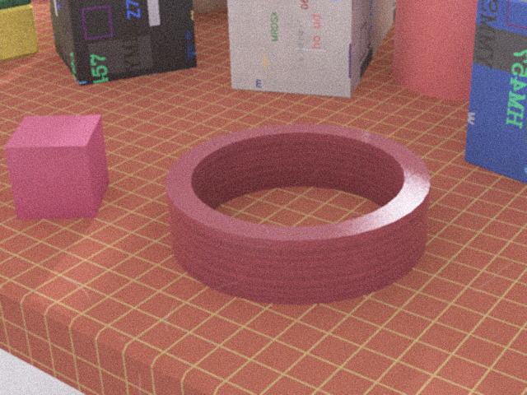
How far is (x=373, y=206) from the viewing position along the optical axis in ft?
1.121

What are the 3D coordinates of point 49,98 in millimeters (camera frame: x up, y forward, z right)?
(52, 459, -111)

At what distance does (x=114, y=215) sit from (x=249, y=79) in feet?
0.466

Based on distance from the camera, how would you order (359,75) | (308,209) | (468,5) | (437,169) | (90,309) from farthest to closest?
(359,75), (468,5), (437,169), (308,209), (90,309)

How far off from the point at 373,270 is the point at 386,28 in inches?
11.17

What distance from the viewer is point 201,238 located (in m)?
0.288

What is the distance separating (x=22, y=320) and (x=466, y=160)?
0.193m

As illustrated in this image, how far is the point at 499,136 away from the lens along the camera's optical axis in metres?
0.356

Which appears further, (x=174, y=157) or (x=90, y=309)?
(x=174, y=157)

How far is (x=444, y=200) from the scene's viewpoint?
0.345 m

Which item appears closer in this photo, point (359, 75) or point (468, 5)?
point (468, 5)

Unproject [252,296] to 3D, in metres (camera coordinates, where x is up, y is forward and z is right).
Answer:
(-0.032, 0.286, -0.004)

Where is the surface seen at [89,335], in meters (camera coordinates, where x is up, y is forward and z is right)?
(-0.043, 0.275, -0.054)

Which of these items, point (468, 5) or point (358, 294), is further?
point (468, 5)

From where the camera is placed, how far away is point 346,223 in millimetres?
281

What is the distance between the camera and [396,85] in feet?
1.511

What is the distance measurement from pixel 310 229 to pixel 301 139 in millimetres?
78

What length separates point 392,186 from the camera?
33.0 centimetres

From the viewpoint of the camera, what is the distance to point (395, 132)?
0.406 metres

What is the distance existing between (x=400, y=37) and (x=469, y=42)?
4.1cm

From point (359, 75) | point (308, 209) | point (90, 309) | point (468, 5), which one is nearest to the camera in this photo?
point (90, 309)

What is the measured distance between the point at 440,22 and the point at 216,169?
6.06 inches

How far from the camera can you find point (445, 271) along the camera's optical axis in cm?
29.9
